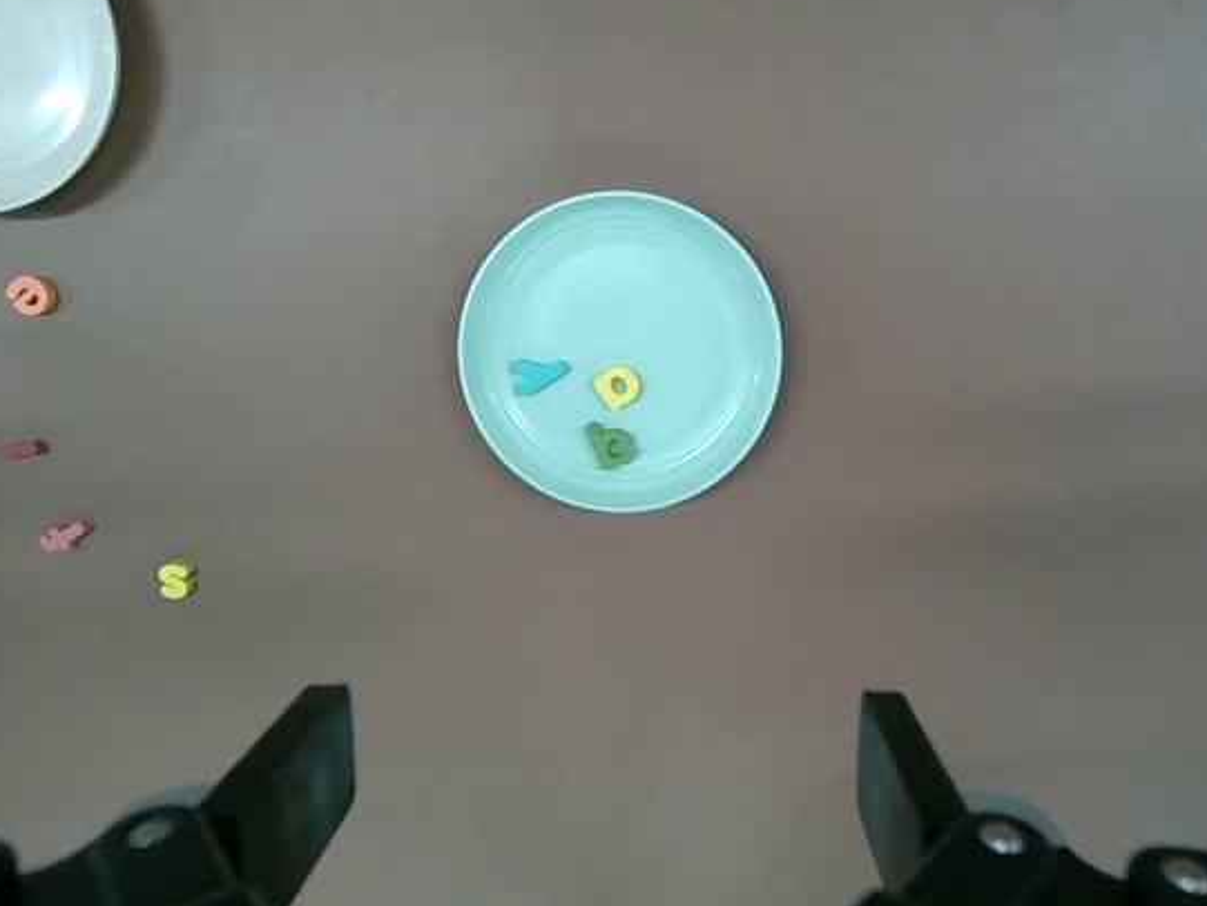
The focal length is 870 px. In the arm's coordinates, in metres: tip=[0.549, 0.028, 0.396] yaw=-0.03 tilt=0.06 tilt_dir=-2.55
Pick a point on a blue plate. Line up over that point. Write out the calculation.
Blue plate: pixel (612, 280)
Where the gripper would land: (677, 397)
Error right in the image ≈ -0.039 m
Error up in the image ≈ 0.075 m
Image right, in the arm's axes = (cos(yaw), sin(yaw)) = (cos(-0.03), sin(-0.03)) = (1.000, -0.030)
Image up, in the arm's axes = (-sin(yaw), cos(yaw)) = (0.030, 1.000)
Move = error right × image right + error up × image up = -0.039 × (1.000, -0.030) + 0.075 × (0.030, 1.000) = (-0.037, 0.076) m
Target = tip + move = (0.549, 0.028) + (-0.037, 0.076) = (0.512, 0.104) m
Distance to move = √((-0.037)² + 0.076²) = 0.085 m
Lined up already (within 0.02 m)? 0.085 ≥ 0.02, so no
